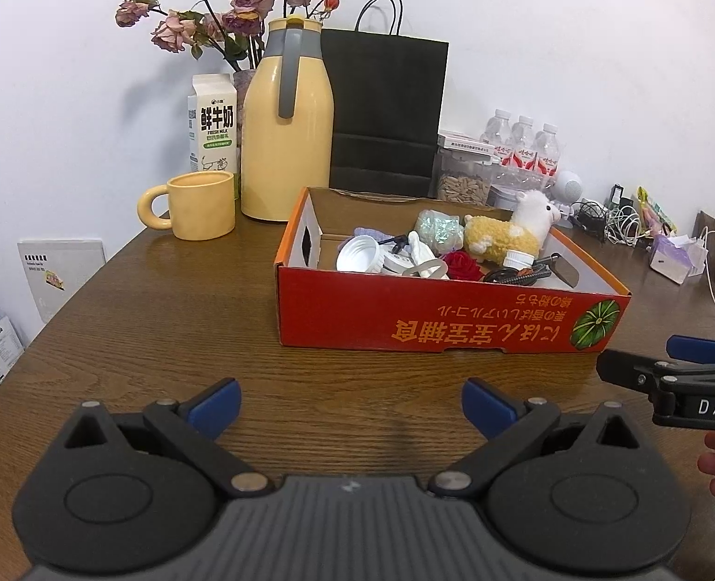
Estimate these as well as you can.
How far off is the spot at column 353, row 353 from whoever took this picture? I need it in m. It's 0.272 meters away.
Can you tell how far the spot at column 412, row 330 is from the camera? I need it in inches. Close to 10.3 inches.
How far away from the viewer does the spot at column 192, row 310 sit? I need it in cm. About 29.7 centimeters.
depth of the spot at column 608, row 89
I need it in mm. The camera is 597 millimeters from the spot at column 608, row 89.
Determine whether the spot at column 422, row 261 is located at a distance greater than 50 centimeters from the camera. No
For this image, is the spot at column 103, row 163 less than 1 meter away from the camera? Yes
